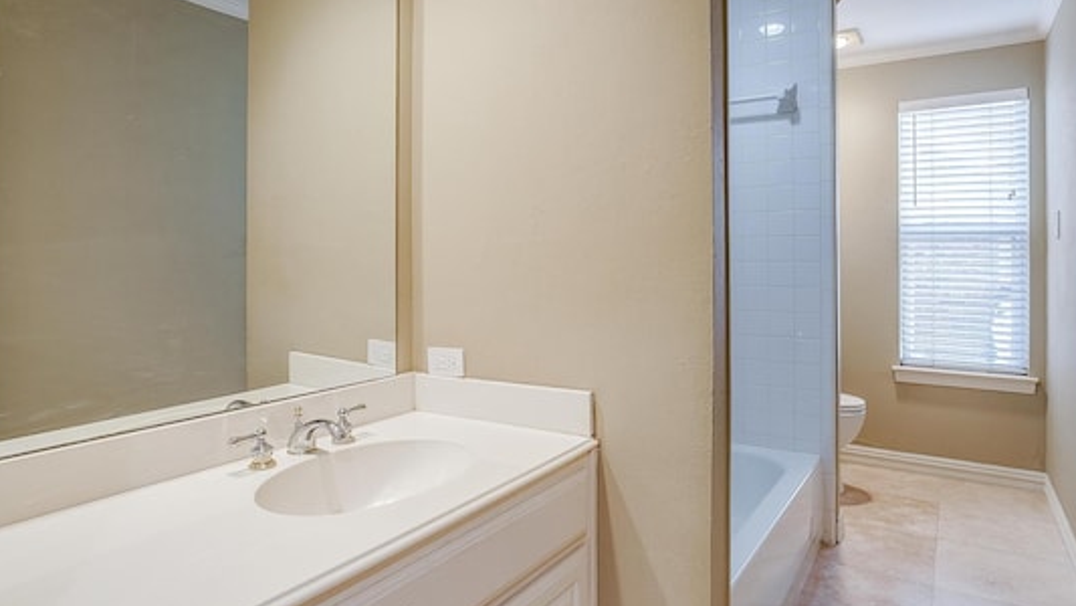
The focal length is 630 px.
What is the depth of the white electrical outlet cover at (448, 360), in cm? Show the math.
Opposite edges: (426, 362), (465, 362)
Actual size ≈ 10.2 cm
Size in the image = 465 - 426 = 39 px
Depth = focal length × actual size / size in the image = 630 × 10.2 / 39 = 164.8 cm
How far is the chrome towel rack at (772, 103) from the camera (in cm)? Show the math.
Opposite edges: (729, 106), (799, 103)
Actual size ≈ 30.8 cm
Size in the image = √((799 - 729)² + (106 - 103)²) = 70 px
Depth = focal length × actual size / size in the image = 630 × 30.8 / 70 = 277.2 cm
